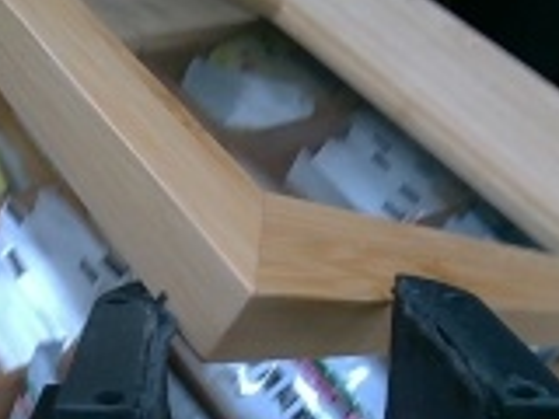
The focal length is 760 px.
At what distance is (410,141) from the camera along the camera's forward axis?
0.327 meters

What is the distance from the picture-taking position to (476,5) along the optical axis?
1740 millimetres

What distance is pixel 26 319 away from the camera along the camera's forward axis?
21.9cm

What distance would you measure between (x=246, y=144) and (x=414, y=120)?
0.073 metres

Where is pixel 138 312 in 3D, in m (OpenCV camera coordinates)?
(-0.017, 0.013, 0.090)

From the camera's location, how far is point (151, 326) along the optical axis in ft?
0.289

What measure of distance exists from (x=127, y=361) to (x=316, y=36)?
31.0 cm

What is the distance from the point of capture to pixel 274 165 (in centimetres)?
30.4

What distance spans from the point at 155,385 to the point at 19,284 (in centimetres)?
16.7

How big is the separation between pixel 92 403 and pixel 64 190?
0.196 metres

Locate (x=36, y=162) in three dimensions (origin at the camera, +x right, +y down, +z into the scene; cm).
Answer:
(-9.0, -1.7, 27.7)

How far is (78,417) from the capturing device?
6.9 cm

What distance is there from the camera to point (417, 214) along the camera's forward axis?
30.5 cm

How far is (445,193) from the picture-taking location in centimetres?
30.9

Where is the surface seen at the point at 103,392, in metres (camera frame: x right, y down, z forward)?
(-0.017, 0.018, 0.072)

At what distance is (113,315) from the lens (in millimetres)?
90
